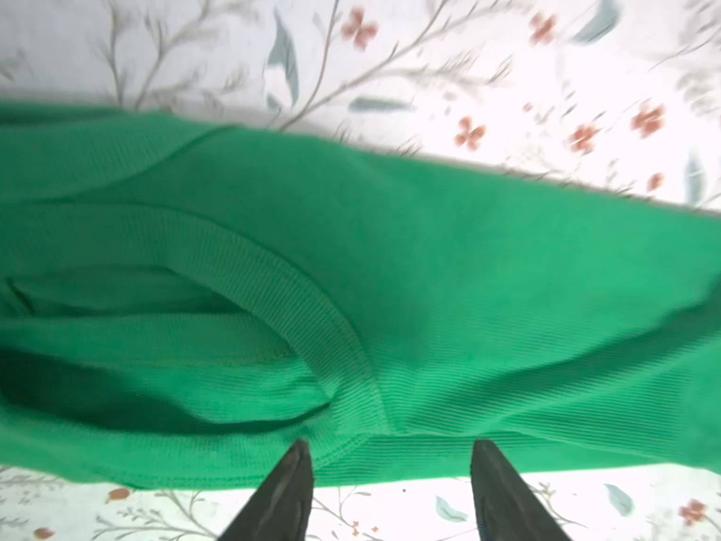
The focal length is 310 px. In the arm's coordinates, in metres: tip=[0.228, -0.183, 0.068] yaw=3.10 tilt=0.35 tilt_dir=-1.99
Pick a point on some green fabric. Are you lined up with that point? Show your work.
Green fabric: at (232, 290)
Going straight down, the gripper lands at: (381, 391)
Offset right in the picture ≈ -0.058 m
Offset up in the picture ≈ 0.043 m
Picture right, in the arm's axes = (cos(yaw), sin(yaw)) = (cos(3.10), sin(3.10)) = (-0.999, 0.042)
Picture up, in the arm's axes = (-sin(yaw), cos(yaw)) = (-0.042, -0.999)
Move = offset right × picture right + offset up × picture up = -0.058 × (-0.999, 0.042) + 0.043 × (-0.042, -0.999) = (0.056, -0.045) m
New position = tip + move = (0.228, -0.183) + (0.056, -0.045) = (0.284, -0.228) m
Distance to move = √(0.056² + (-0.045)²) = 0.072 m
Lined up (within 0.02 m)? 0.072 ≥ 0.02, so no
